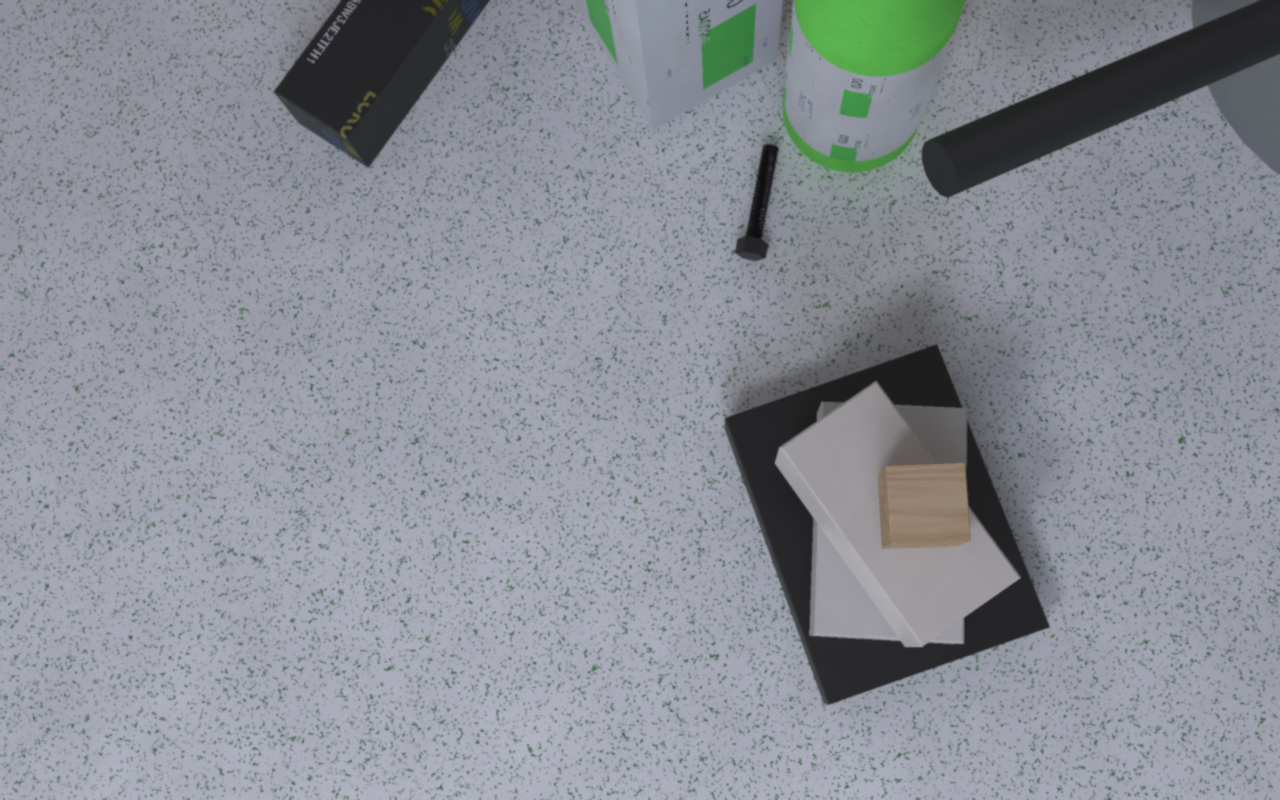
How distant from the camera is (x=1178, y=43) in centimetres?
49.0

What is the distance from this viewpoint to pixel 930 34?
1.621 ft

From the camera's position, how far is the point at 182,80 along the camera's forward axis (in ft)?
2.12

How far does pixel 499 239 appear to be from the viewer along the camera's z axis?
0.62 m

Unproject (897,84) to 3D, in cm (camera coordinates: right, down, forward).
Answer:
(10.0, -12.3, 52.4)

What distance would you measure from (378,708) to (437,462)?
110 millimetres

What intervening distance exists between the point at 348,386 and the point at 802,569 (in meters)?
0.22

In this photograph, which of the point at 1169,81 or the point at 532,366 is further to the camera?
the point at 532,366

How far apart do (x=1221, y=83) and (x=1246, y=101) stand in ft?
0.06

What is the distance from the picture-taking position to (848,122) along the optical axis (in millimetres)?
562

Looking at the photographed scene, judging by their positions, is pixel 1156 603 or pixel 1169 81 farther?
pixel 1156 603

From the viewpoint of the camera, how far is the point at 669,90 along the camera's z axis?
59.5 cm

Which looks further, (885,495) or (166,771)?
(166,771)

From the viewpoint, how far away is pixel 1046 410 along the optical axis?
1.946ft

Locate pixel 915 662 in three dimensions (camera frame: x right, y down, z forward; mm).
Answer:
(112, 107, 547)

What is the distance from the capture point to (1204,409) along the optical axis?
589 mm

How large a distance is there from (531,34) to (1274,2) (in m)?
0.32
